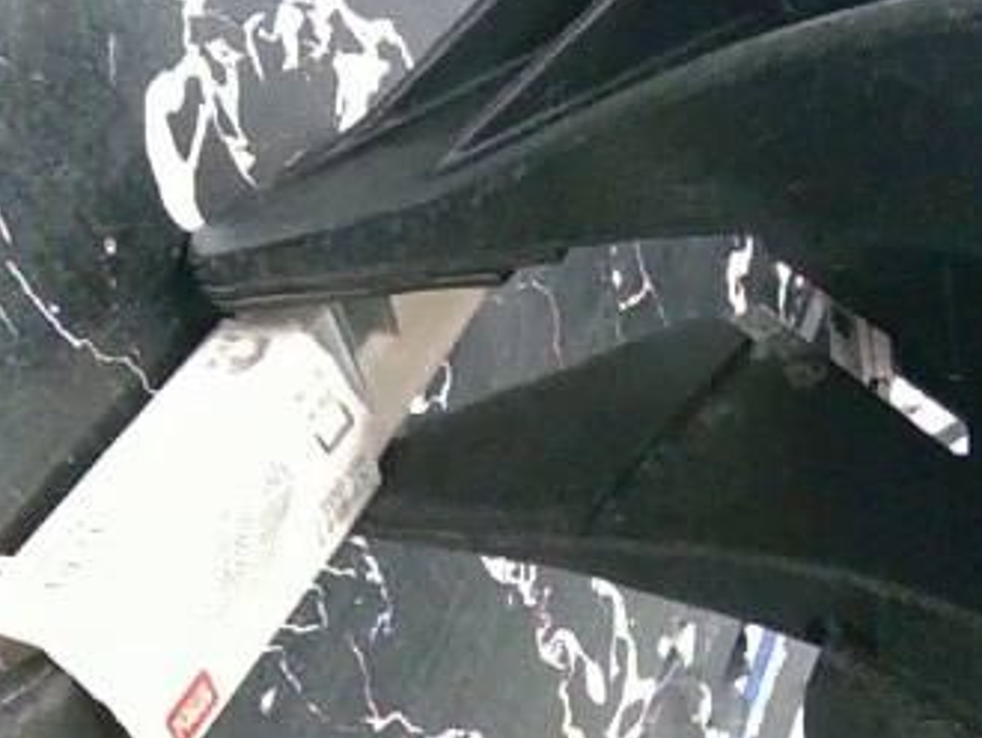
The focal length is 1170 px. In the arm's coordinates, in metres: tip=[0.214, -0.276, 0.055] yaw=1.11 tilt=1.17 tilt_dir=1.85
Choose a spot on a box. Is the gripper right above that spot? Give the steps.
Box: pixel (185, 543)
Spot straight below the gripper: (460, 664)
Offset right in the image ≈ -0.023 m
Offset up in the image ≈ 0.018 m
Image right, in the arm's axes = (cos(yaw), sin(yaw)) = (cos(1.11), sin(1.11)) = (0.445, 0.896)
Image up, in the arm's axes = (-sin(yaw), cos(yaw)) = (-0.896, 0.445)
Move = offset right × image right + offset up × image up = -0.023 × (0.445, 0.896) + 0.018 × (-0.896, 0.445) = (-0.026, -0.013) m
New position = tip + move = (0.214, -0.276) + (-0.026, -0.013) = (0.188, -0.289) m
Distance to move = √((-0.026)² + (-0.013)²) = 0.029 m
Lined up (within 0.02 m)? 0.029 ≥ 0.02, so no
